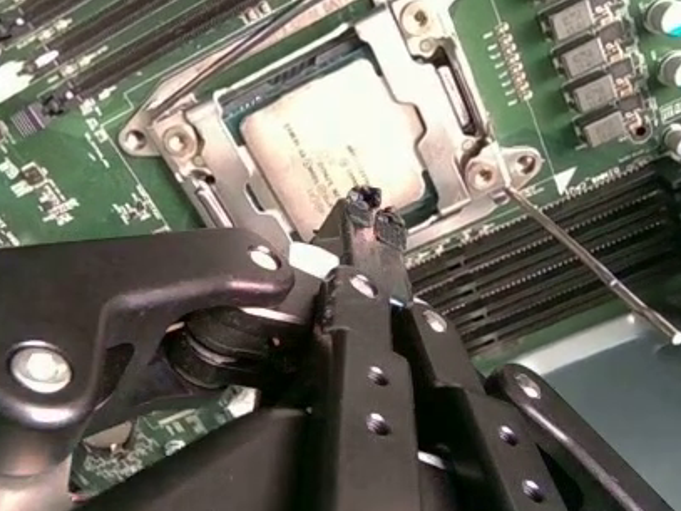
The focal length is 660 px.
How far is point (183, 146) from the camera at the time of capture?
179 mm

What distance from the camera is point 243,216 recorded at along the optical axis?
0.188 meters

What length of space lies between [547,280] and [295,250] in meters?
0.104

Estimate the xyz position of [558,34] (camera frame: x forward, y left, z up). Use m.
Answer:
(0.169, -0.054, 0.055)

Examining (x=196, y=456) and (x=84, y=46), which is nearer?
(x=196, y=456)

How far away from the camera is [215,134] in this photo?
0.176 meters

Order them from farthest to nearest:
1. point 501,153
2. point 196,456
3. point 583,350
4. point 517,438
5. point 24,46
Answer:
point 583,350 > point 501,153 > point 24,46 > point 517,438 > point 196,456

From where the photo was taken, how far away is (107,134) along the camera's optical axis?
0.598ft

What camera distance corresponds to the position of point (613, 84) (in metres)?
0.180

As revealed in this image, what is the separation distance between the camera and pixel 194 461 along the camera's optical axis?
0.241ft

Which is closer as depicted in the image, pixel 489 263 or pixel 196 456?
pixel 196 456

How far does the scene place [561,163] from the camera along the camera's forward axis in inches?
7.56

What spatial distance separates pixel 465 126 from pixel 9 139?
127mm

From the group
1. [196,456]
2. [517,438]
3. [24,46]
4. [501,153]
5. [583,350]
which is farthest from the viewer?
[583,350]

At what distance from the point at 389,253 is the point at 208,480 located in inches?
3.37

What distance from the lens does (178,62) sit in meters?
0.173

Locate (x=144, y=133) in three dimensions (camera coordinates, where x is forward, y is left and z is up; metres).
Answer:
(0.181, 0.054, 0.034)

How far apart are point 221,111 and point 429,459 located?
11.3 cm

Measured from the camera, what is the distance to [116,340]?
0.287ft

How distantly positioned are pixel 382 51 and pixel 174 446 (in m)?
0.154

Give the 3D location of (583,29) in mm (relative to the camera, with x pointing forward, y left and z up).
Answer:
(169, -60, 56)

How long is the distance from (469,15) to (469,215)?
0.056 metres
